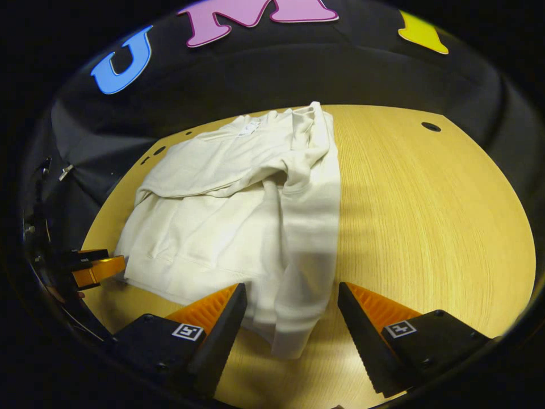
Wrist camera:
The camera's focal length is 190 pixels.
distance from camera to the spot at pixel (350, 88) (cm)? Depth: 37.1 centimetres.
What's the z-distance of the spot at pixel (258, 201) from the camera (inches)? Depth: 9.3 inches.
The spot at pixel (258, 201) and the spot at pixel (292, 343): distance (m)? That's roughly 0.190 metres.
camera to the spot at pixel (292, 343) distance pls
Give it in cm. About 11.3 centimetres from the camera.
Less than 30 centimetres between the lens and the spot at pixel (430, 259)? Yes.
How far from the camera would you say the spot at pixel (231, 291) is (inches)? It's about 5.1 inches away.
